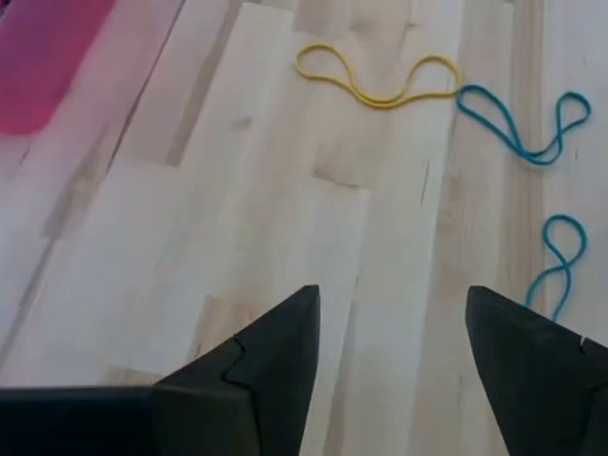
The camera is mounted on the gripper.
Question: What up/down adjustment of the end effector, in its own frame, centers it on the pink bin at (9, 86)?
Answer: Up 5.5 cm.

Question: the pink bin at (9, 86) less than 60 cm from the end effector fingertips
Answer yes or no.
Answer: Yes.

